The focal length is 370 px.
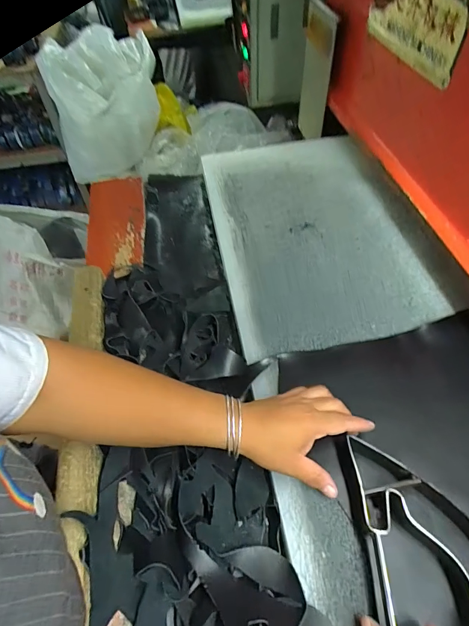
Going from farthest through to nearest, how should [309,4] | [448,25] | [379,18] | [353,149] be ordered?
1. [379,18]
2. [309,4]
3. [353,149]
4. [448,25]

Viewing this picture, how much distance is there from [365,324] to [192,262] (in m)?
0.315

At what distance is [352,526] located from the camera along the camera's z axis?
0.380m

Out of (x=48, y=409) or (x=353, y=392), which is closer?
(x=48, y=409)

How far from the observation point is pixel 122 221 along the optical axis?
2.360 ft

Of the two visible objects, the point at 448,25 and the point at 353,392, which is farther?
the point at 448,25

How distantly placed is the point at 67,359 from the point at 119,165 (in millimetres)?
1086

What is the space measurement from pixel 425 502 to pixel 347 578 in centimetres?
11.0

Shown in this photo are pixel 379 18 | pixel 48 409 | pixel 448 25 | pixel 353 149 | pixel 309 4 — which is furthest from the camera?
pixel 379 18

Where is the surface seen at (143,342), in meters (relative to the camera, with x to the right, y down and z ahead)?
(-0.132, 0.043, 0.533)

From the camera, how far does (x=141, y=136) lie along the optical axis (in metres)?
1.198

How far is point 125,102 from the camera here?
109.5 centimetres

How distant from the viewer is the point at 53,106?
117.0 cm

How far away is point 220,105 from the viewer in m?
1.005

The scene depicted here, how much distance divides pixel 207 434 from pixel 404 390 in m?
0.261

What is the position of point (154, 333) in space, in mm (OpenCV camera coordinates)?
(-116, 30, 538)

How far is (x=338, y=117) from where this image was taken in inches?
30.83

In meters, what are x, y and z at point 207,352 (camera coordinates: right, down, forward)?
(-0.038, 0.054, 0.508)

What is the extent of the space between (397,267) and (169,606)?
1.758 ft

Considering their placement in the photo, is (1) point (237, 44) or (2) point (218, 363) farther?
(1) point (237, 44)

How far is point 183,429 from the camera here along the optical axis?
0.376m

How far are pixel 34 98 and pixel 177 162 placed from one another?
1.673 feet

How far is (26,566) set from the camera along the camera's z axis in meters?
0.218
